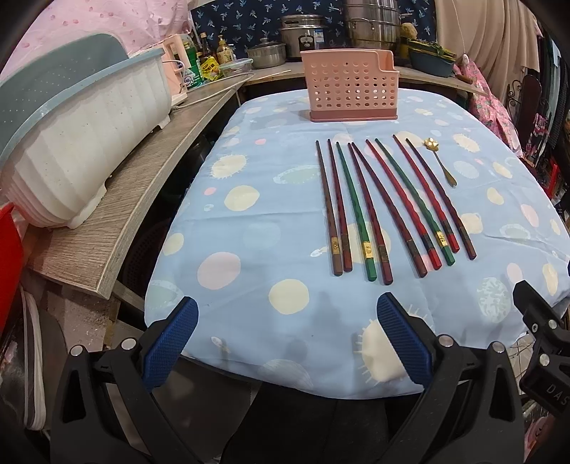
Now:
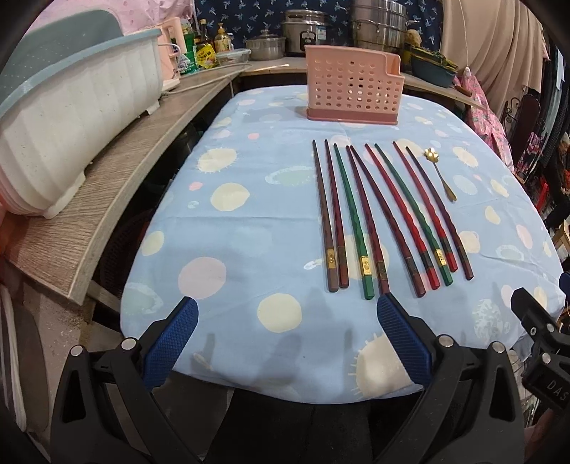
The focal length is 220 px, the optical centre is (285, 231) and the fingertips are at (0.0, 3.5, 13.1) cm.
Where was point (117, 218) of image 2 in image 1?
[140, 222]
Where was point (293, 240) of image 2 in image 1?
[300, 231]
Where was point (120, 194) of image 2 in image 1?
[141, 201]
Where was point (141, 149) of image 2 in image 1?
[157, 160]
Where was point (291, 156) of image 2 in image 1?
[296, 157]
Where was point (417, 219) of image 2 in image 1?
[417, 205]
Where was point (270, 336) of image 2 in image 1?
[280, 317]
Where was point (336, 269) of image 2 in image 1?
[340, 255]
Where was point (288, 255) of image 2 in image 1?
[295, 245]
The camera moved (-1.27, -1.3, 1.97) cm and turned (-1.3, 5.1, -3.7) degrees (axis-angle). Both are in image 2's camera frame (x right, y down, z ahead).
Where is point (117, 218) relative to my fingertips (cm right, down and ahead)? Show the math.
In image 1: (140, 222)
Lens distortion: too large to triangulate
Depth by eye ≈ 17.8 cm
Right of the camera ≈ -17.5 cm
Down from the camera ≈ -1.3 cm
Offset = (right, down, depth) - fingertips = (-17.5, -1.3, 17.8) - (0.0, 3.5, 13.1) = (-17.5, -4.8, 4.7) cm
Between the fingers? no
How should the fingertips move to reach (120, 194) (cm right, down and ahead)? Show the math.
In image 1: (141, 201)
Lens distortion: too large to triangulate
Depth by eye ≈ 17.9 cm
Right of the camera ≈ -17.3 cm
Down from the camera ≈ -3.9 cm
Offset = (right, down, depth) - fingertips = (-17.3, -3.9, 17.9) - (0.0, 3.5, 13.1) = (-17.3, -7.4, 4.8) cm
Between the fingers? no
